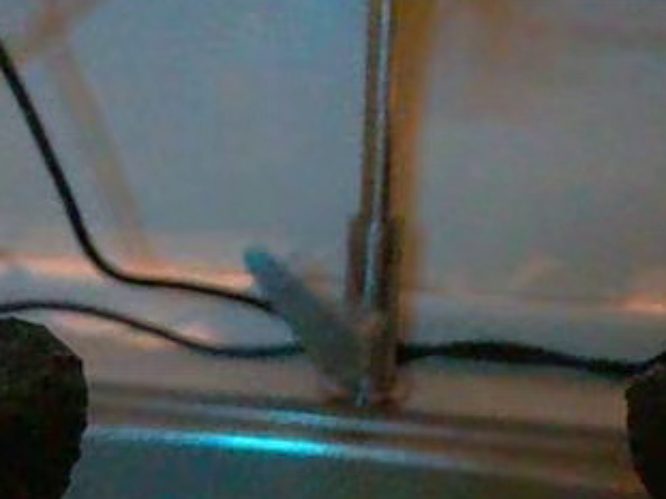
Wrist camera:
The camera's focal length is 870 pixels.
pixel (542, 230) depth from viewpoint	16.3 inches
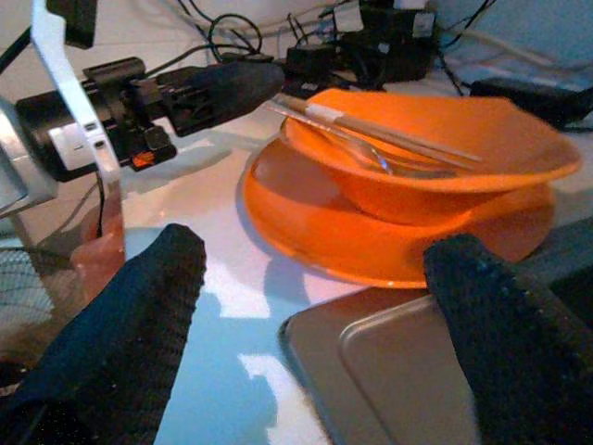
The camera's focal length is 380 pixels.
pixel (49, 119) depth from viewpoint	7.3 inches
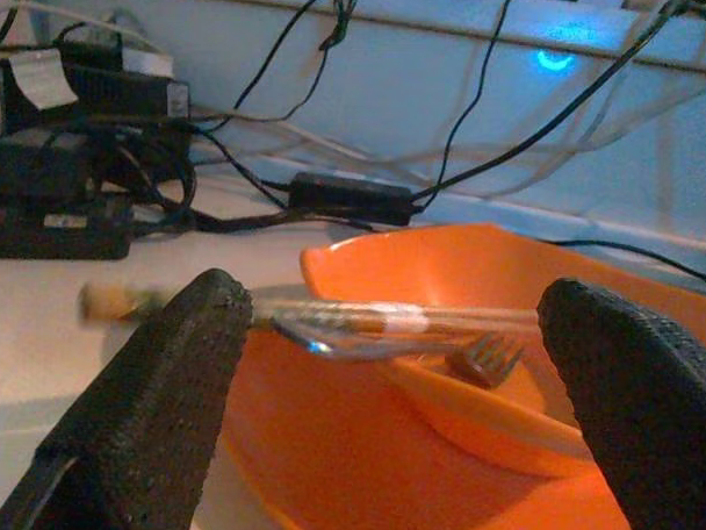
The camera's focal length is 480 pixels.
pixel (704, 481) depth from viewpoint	2.3 inches
